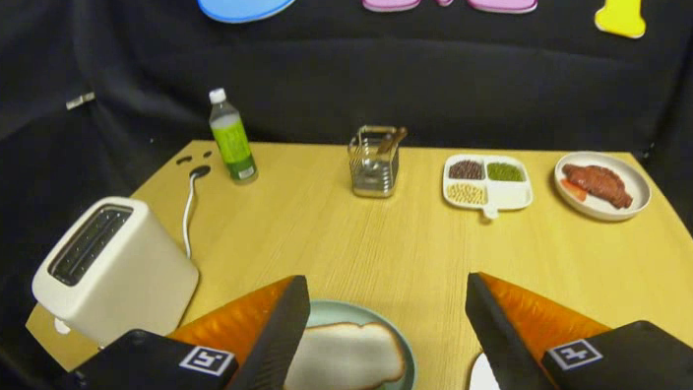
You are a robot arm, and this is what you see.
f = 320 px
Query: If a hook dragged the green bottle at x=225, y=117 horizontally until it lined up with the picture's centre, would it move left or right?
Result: right
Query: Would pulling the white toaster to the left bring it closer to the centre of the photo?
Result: no
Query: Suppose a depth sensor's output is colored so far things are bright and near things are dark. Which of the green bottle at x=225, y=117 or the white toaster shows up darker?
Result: the white toaster
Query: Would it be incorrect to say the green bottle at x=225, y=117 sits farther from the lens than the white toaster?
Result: no
